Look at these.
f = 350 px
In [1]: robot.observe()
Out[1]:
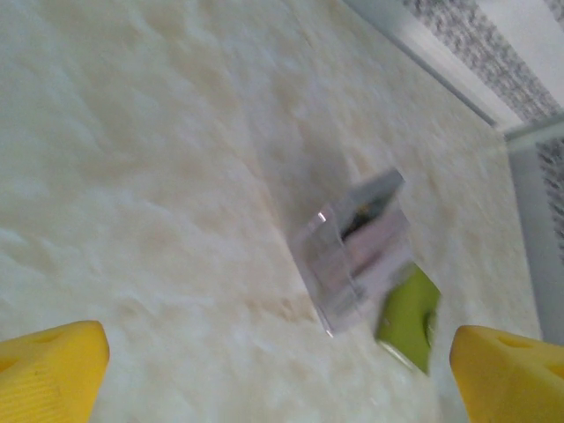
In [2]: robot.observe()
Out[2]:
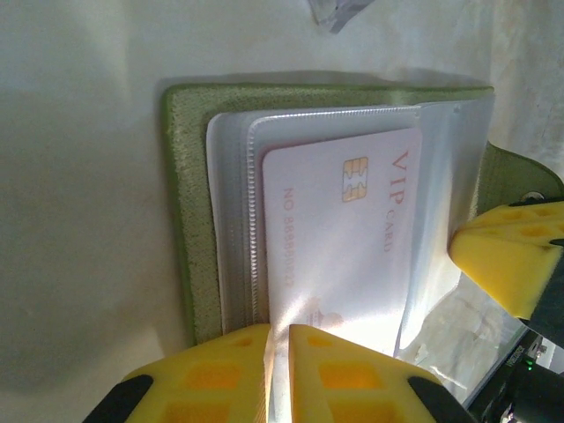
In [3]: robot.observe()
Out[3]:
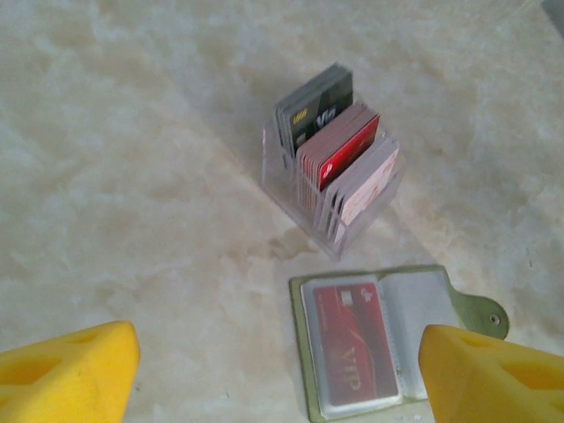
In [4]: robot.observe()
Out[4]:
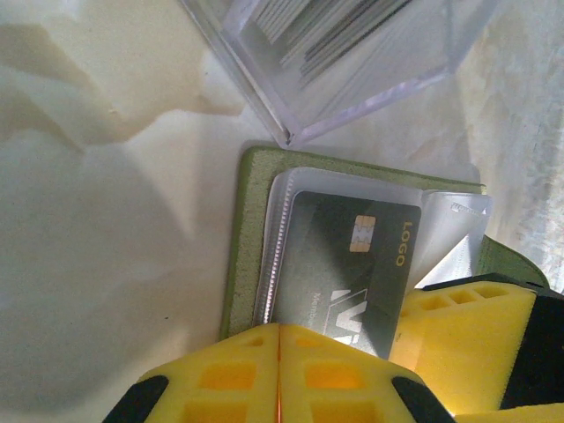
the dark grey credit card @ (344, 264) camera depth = 10 cm
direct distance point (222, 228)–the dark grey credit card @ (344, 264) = 4 cm
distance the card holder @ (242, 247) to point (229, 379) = 3 cm
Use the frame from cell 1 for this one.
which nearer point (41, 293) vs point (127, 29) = point (41, 293)
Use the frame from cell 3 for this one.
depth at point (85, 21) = 33 cm
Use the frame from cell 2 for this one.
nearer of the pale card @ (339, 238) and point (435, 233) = the pale card @ (339, 238)
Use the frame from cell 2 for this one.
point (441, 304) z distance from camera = 19 cm
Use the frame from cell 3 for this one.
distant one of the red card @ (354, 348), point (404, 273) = point (404, 273)
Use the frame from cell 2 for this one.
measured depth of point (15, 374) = 6 cm
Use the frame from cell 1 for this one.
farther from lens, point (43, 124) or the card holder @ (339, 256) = the card holder @ (339, 256)
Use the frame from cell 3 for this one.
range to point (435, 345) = 9 cm
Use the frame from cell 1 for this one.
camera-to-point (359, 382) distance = 33 cm
